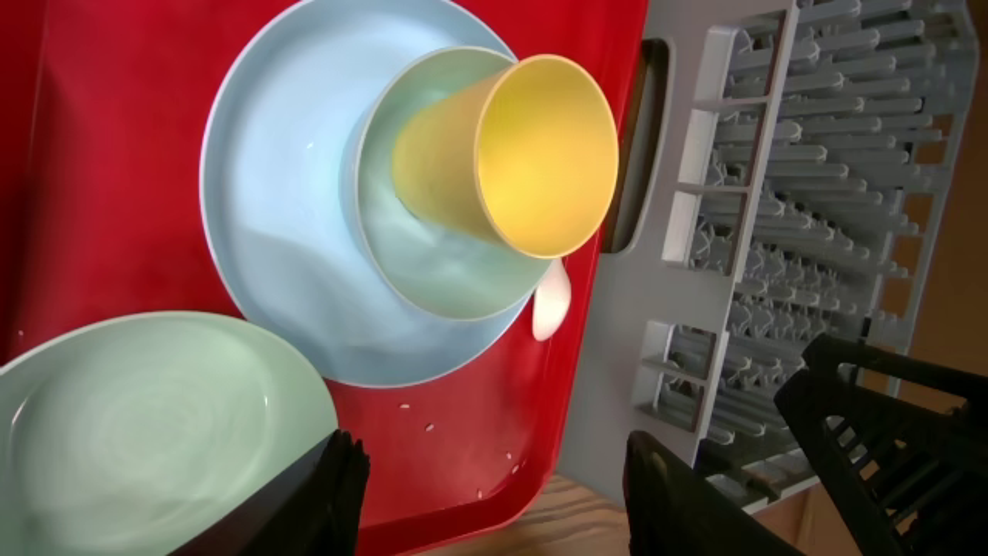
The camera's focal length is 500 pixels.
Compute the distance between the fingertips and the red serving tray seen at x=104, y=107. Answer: around 0.185 metres
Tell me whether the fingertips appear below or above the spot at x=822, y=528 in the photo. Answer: above
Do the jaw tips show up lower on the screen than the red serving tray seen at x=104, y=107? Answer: yes
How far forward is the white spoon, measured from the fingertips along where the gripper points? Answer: around 0.215 metres
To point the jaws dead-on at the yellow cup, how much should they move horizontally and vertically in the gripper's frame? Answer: 0.006 metres right, 0.019 metres up
